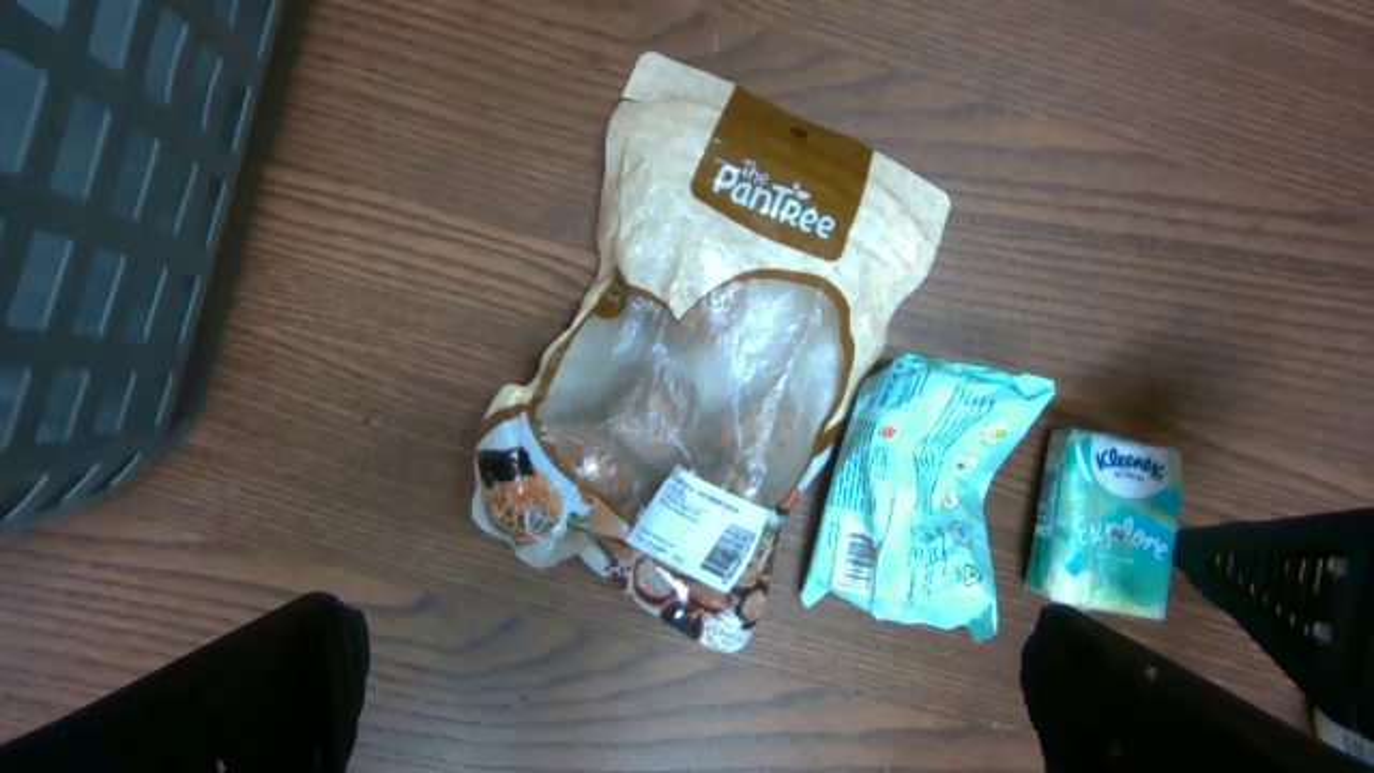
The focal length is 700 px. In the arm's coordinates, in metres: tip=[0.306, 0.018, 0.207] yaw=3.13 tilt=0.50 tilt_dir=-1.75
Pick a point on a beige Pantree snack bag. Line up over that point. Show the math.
Beige Pantree snack bag: pixel (651, 451)
Where the gripper would land: (642, 490)
Error right in the picture ≈ 0.003 m
Error up in the picture ≈ 0.015 m
Picture right, in the arm's axes = (cos(yaw), sin(yaw)) = (cos(3.13), sin(3.13)) = (-1.000, 0.012)
Picture up, in the arm's axes = (-sin(yaw), cos(yaw)) = (-0.012, -1.000)
Move = error right × picture right + error up × picture up = 0.003 × (-1.000, 0.012) + 0.015 × (-0.012, -1.000) = (-0.003, -0.015) m
Target = tip + move = (0.306, 0.018) + (-0.003, -0.015) = (0.303, 0.003) m
Length of the move = √((-0.003)² + (-0.015)²) = 0.015 m
Lined up before moving (within 0.02 m)? 0.015 < 0.02, so yes
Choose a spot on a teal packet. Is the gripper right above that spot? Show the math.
Teal packet: pixel (947, 415)
Where the gripper would land: (642, 490)
Error right in the picture ≈ 0.124 m
Error up in the picture ≈ 0.031 m
Picture right, in the arm's axes = (cos(yaw), sin(yaw)) = (cos(3.13), sin(3.13)) = (-1.000, 0.012)
Picture up, in the arm's axes = (-sin(yaw), cos(yaw)) = (-0.012, -1.000)
Move = error right × picture right + error up × picture up = 0.124 × (-1.000, 0.012) + 0.031 × (-0.012, -1.000) = (-0.124, -0.030) m
Target = tip + move = (0.306, 0.018) + (-0.124, -0.030) = (0.182, -0.012) m
Length of the move = √((-0.124)² + (-0.030)²) = 0.128 m
Lined up (within 0.02 m)? 0.128 ≥ 0.02, so no
